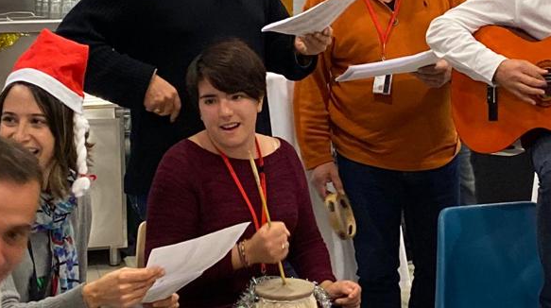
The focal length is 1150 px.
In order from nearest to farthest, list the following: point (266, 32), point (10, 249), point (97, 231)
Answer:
point (10, 249) → point (266, 32) → point (97, 231)

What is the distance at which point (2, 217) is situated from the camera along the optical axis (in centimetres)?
210

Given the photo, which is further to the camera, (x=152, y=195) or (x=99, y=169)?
(x=99, y=169)

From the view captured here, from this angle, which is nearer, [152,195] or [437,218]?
[152,195]

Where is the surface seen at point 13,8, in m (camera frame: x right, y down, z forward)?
(-1.73, -0.97, 7.86)

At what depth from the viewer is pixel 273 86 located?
4.19 metres

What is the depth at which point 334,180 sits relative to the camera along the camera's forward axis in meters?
3.76

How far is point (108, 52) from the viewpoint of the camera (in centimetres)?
334

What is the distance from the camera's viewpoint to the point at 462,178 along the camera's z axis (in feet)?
15.1

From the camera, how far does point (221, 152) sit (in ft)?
9.91

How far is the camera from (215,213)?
2.97 meters

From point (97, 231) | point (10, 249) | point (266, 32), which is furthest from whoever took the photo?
point (97, 231)

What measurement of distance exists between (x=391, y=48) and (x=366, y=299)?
0.85 metres

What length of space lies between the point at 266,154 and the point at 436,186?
0.89m

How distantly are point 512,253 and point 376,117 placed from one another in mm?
625

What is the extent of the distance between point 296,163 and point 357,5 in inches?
32.4

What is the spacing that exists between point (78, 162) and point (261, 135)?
1.89ft

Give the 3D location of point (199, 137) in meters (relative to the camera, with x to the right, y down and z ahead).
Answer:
(-0.20, -0.04, 3.06)

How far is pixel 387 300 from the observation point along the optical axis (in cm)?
388

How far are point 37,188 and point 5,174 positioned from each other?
0.08 meters

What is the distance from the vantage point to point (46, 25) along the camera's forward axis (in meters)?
6.35

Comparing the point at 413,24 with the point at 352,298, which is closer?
the point at 352,298

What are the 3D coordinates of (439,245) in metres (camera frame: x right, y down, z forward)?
(0.48, 0.27, 3.36)
